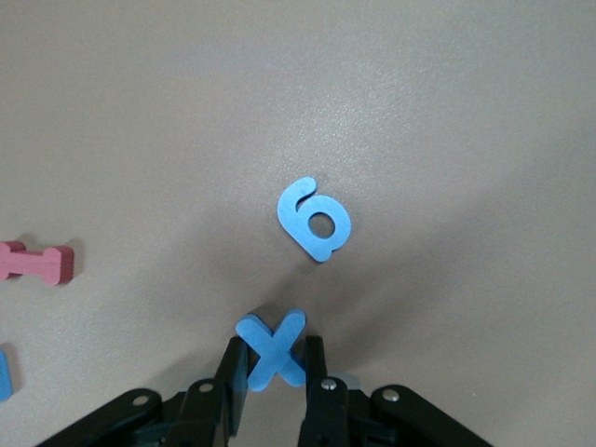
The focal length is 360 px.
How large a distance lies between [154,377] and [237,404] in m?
0.050

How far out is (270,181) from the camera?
15.5 centimetres

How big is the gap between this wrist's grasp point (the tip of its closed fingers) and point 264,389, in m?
0.015

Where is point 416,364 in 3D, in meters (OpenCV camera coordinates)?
(0.050, 0.060, 0.155)

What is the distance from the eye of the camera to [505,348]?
0.501 feet

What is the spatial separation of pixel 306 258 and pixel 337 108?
6.5cm

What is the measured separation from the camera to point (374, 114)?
0.151 meters

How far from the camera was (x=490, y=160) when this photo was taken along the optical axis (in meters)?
0.150

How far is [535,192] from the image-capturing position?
0.149 metres

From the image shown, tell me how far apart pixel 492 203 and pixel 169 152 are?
0.457 ft

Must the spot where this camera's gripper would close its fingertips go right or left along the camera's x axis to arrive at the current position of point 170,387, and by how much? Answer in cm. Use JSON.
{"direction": "left", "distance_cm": 4.7}

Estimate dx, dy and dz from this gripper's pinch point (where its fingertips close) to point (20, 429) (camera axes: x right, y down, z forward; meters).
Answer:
(-0.118, 0.035, 0.001)

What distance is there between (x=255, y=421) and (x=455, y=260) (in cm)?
11.3

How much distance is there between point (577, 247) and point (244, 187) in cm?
14.3

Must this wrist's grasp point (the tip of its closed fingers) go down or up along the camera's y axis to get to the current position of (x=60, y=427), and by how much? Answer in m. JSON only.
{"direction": "down", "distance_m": 0.034}

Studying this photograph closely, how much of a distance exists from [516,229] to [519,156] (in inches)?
1.19

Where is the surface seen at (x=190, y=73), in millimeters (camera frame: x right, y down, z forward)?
(-47, -66, 155)

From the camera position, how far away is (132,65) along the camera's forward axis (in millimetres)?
156

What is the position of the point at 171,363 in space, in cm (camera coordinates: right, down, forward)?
(-5.7, 6.2, 16.0)

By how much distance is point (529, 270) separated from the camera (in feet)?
0.495

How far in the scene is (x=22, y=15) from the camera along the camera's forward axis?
157mm

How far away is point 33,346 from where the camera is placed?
0.163m
